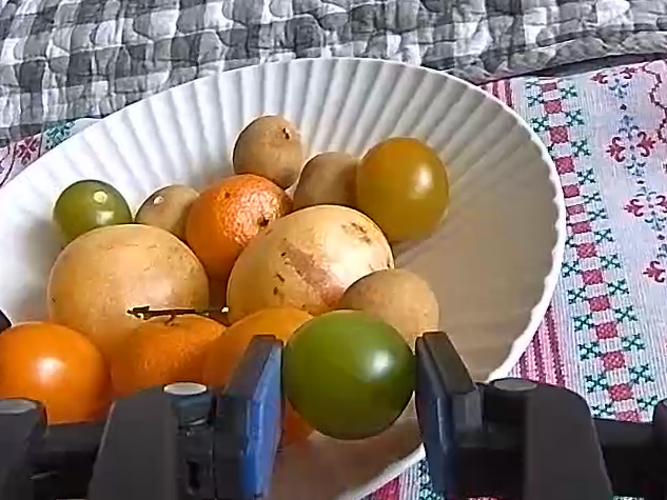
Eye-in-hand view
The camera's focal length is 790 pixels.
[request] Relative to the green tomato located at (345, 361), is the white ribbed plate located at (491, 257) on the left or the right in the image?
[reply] right
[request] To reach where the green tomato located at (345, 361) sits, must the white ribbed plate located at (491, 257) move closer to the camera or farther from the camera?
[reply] closer
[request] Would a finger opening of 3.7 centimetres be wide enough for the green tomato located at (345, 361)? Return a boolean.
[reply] true
